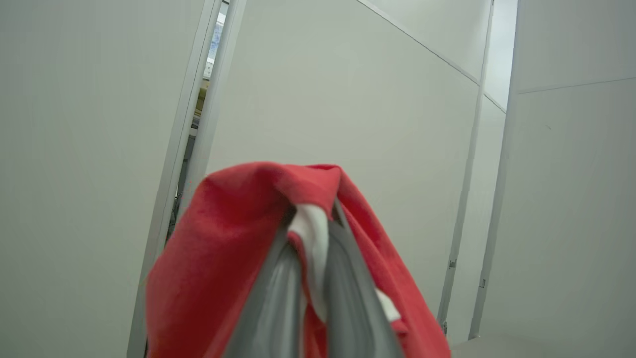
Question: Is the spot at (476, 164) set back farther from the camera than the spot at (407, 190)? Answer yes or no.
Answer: yes

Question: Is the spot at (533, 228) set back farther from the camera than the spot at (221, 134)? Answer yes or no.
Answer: yes

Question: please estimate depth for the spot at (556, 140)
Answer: The spot at (556, 140) sits about 80.4 centimeters away.

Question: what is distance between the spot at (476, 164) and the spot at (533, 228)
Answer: Roughly 31.9 centimeters in a straight line.

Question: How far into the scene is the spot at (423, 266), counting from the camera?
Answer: 93.3 centimeters, roughly.

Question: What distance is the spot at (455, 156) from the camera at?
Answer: Roughly 98.1 centimeters.

